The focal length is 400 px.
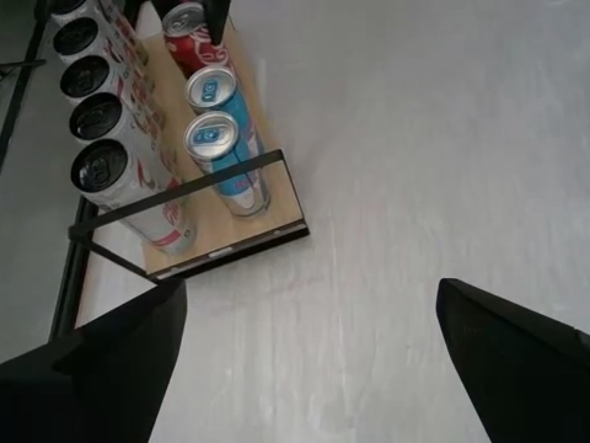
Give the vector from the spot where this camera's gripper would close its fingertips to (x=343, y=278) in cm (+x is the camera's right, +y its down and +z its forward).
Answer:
(5.2, 4.6, 35.6)

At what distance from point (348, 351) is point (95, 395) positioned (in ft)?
1.302

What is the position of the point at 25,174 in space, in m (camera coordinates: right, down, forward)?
(-1.213, -0.214, 1.704)

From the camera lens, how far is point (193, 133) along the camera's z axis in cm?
36.3

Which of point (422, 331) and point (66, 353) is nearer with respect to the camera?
point (66, 353)

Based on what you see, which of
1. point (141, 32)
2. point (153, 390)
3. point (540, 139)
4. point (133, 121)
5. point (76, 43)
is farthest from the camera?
point (141, 32)

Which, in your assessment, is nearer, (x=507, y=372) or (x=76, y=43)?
(x=507, y=372)

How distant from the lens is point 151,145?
406mm

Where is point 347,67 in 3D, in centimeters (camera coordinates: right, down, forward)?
(7.6, -22.8, 59.4)

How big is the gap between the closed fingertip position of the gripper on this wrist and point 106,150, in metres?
0.301

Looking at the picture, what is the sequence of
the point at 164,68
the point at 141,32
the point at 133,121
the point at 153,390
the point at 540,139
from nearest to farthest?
the point at 153,390, the point at 133,121, the point at 540,139, the point at 164,68, the point at 141,32

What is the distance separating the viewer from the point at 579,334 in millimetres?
75

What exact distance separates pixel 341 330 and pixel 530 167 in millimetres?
295

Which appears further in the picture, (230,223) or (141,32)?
(141,32)

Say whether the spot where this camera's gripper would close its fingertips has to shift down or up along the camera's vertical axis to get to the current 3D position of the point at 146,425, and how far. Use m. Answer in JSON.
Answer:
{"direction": "down", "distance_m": 0.023}

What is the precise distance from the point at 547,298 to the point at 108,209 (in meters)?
0.443

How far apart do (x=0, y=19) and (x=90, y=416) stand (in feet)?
9.787

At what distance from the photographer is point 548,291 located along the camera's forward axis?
426 millimetres

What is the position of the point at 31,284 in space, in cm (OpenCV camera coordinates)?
(-102.4, 24.5, 147.0)

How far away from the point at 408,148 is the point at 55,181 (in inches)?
64.63

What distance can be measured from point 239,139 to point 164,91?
0.283 metres

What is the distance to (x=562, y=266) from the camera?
0.434 meters

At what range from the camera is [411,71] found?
0.571 metres

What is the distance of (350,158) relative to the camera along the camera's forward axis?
0.530 meters

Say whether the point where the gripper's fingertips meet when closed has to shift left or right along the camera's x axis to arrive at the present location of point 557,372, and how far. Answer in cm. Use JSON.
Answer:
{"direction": "right", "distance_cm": 4.1}

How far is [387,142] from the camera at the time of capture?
0.531 m

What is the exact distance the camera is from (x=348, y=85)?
22.80 inches
